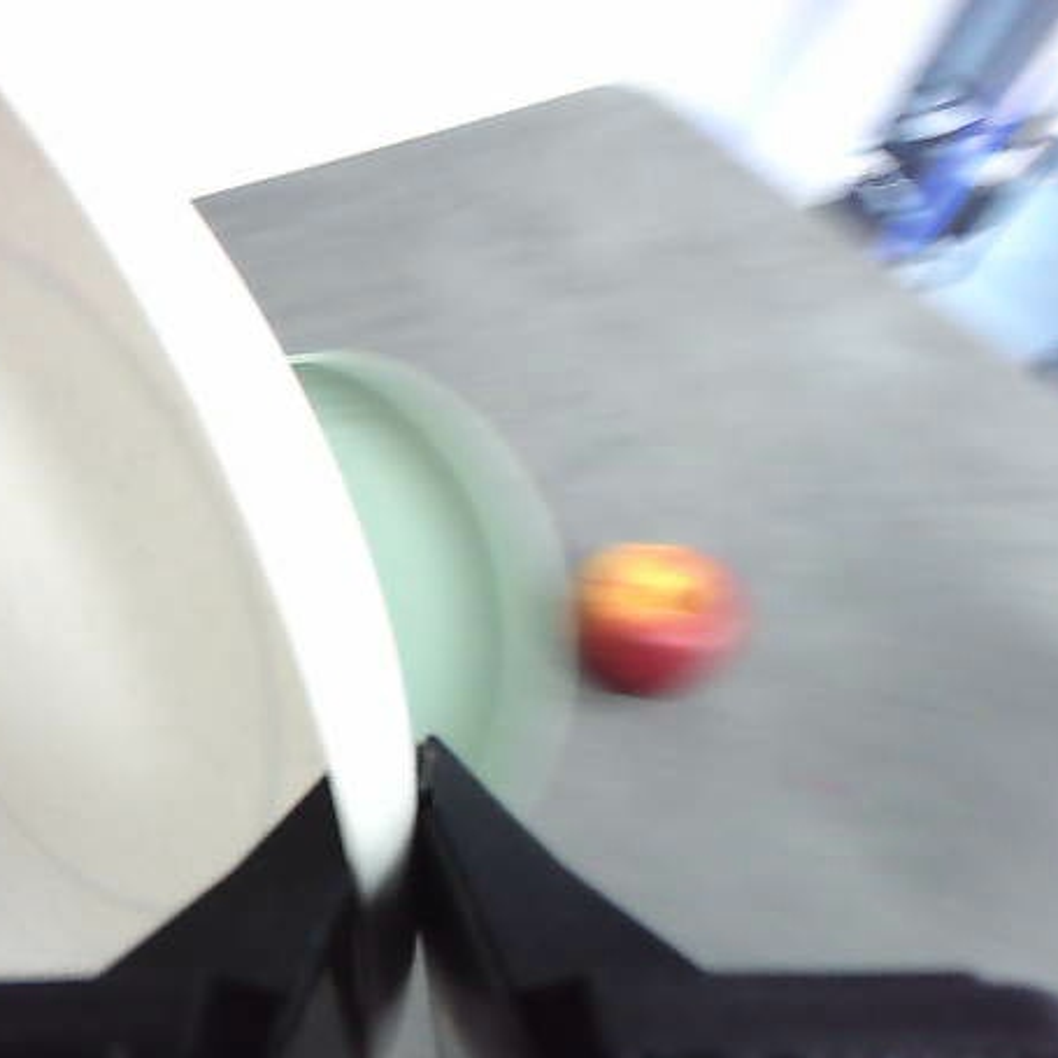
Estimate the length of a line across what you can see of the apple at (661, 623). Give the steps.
Physical size ≈ 7.2 cm
Edges: (661, 545), (661, 691)
Size in the image = 691 − 545 = 146 px
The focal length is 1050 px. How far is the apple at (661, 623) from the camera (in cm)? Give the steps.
Distance = focal length × physical size ÷ size in the image = 1050 × 7.2 ÷ 146 = 51.8 cm
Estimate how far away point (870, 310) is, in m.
0.81
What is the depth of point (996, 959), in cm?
49.9
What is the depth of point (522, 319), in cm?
71.0
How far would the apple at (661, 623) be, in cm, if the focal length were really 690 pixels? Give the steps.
Distance = focal length × physical size ÷ size in the image = 690 × 7.2 ÷ 146 = 34.0 cm
